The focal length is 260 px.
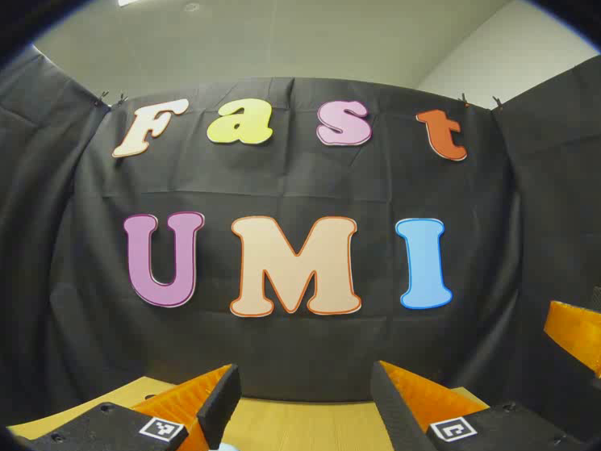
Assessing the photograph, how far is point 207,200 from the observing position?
0.73 metres

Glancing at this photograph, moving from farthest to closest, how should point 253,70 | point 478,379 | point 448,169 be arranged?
point 253,70
point 448,169
point 478,379

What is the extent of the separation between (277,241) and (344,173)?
30.4 cm

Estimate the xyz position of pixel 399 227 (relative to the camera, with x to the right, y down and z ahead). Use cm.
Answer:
(27.9, 0.3, 68.9)

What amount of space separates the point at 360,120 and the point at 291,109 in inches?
9.57

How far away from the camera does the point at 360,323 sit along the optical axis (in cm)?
63.7

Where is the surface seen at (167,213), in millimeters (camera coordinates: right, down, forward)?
(-409, -52, 722)

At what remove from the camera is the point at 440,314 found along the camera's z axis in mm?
619

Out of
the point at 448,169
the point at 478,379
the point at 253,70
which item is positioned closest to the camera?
the point at 478,379

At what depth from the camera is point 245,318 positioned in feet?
2.11

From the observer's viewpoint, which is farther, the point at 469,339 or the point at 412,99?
the point at 412,99

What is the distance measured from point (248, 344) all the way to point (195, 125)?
0.85 meters

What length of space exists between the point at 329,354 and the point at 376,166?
644mm

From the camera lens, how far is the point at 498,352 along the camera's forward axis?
0.51m

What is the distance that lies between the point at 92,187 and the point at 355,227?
98.3 cm

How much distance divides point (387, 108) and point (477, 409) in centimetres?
101.6

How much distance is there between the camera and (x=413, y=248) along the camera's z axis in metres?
0.67

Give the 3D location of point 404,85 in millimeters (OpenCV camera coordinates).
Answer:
(961, -1562, 1988)

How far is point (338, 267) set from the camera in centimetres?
66.6

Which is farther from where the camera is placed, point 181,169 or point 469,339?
point 181,169

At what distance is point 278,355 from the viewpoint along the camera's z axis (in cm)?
62.4

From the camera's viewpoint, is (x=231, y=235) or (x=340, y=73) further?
(x=340, y=73)

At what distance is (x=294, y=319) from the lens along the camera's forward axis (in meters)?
0.64
